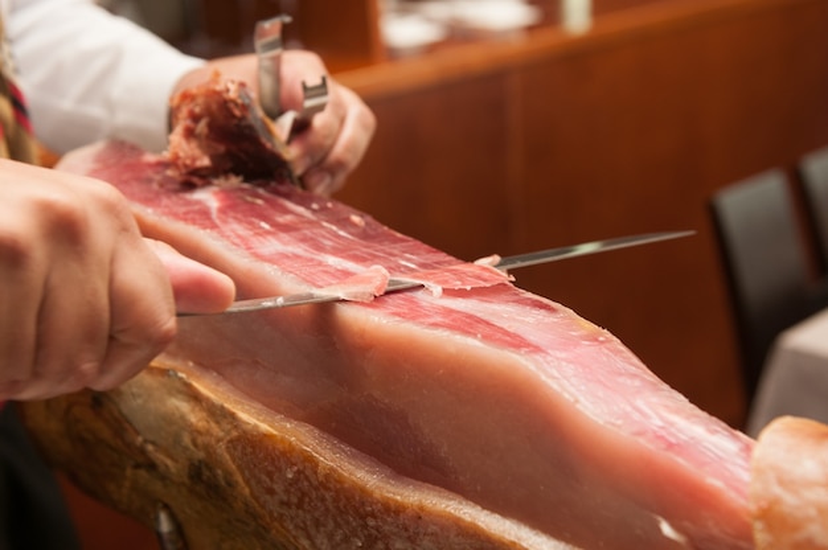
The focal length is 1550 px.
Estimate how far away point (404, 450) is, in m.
0.758
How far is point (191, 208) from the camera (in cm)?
89.5
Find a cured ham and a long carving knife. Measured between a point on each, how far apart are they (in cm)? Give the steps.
Cured ham: pixel (380, 386), depth ≈ 76.0 cm
Long carving knife: pixel (500, 263), depth ≈ 80.6 cm
Offset in the image plane ≈ 8.7 cm
Depth offset = 80.6 - 76.0 = 4.6 cm
Straight-line distance = √(offset in the image plane² + depth offset²) = √(8.7² + 4.6²) = 9.8 cm
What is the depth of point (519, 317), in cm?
74.3
